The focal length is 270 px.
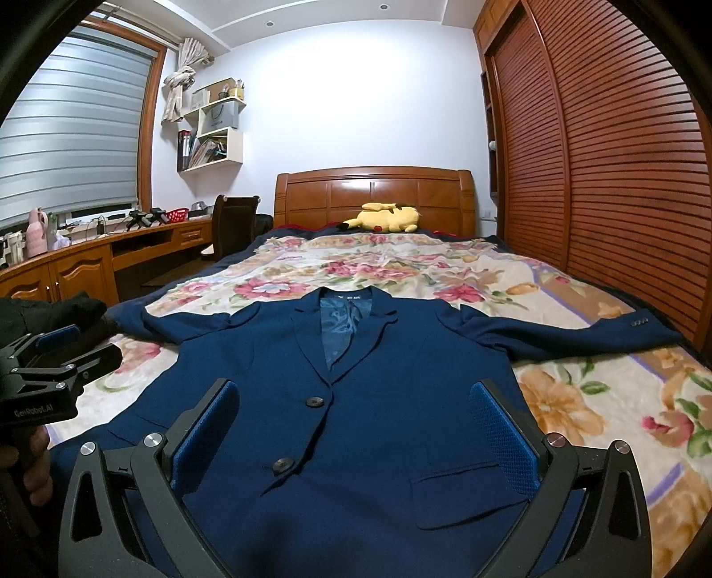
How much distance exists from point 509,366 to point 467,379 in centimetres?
6.6

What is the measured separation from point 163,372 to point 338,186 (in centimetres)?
174.9

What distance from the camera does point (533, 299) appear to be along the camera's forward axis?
546 millimetres

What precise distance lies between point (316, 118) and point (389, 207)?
0.92 meters

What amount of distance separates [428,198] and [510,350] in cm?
162.0

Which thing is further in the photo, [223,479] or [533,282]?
[533,282]

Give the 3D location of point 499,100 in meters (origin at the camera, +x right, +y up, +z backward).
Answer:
(0.856, 1.215, -1.138)

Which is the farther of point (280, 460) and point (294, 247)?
point (294, 247)

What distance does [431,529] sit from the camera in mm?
126

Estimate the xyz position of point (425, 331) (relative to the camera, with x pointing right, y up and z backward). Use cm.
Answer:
(10.6, -4.0, -41.5)

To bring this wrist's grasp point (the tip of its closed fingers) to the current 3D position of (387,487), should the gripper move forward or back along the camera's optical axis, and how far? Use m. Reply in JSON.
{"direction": "forward", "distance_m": 0.035}

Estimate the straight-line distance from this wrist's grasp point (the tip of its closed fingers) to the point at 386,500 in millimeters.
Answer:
100

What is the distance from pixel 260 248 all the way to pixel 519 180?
1.47m

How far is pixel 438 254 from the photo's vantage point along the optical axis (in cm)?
116.4

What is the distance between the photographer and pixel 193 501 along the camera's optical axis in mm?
136

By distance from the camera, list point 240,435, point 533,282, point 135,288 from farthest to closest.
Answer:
point 135,288 > point 533,282 > point 240,435

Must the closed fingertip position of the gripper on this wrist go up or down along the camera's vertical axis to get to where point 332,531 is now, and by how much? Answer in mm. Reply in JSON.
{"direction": "down", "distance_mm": 101}

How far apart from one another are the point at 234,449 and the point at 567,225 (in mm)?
1161

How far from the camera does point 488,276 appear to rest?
76.3 cm

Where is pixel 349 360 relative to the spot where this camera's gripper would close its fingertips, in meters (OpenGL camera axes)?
(-0.008, -0.032, -0.209)

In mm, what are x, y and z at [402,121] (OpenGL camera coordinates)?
(333, 1317, -1652)

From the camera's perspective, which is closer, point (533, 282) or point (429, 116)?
point (533, 282)

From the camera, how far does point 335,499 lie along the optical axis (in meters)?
0.15

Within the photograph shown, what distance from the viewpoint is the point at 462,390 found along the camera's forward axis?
272mm

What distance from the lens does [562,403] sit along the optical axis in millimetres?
239

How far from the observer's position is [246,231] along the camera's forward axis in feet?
4.94

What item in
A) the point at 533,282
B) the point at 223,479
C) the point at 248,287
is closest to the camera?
the point at 223,479
